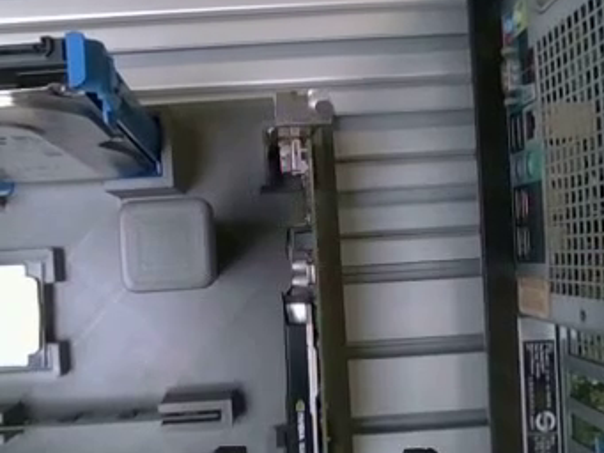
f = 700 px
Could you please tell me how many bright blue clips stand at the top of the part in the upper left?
There is one bright blue clip at the top of that part.
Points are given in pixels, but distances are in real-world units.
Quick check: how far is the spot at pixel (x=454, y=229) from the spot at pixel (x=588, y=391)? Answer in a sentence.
Measured in 3D, the distance from the spot at pixel (x=454, y=229) to the spot at pixel (x=588, y=391) is 4.0 inches.
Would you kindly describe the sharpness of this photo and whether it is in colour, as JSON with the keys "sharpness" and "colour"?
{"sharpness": "slightly soft", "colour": true}
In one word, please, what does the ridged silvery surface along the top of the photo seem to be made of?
Metal
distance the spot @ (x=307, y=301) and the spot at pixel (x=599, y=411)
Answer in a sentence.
The spot @ (x=307, y=301) and the spot at pixel (x=599, y=411) sit about 5.5 inches from each other.
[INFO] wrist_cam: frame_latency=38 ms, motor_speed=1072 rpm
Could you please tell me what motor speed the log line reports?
The log line reports a motor speed of 1072 rpm.
